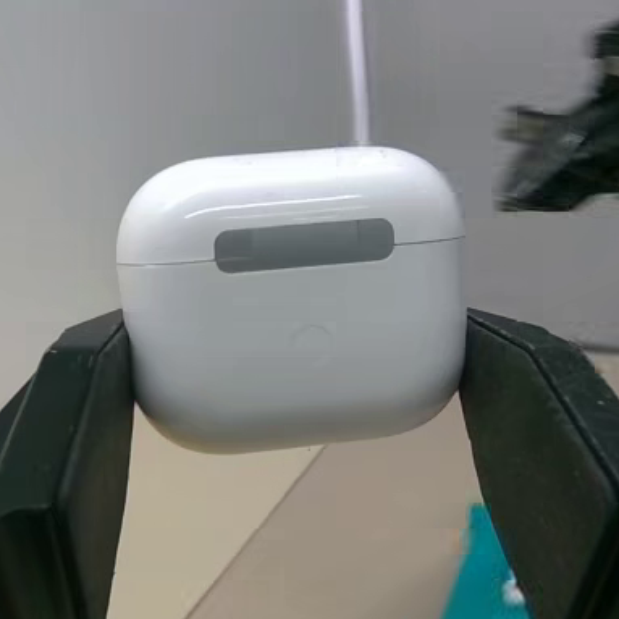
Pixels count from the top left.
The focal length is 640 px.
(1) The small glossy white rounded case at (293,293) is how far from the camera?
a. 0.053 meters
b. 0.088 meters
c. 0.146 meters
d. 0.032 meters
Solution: b.
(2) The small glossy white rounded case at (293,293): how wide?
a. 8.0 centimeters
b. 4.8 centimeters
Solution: b.
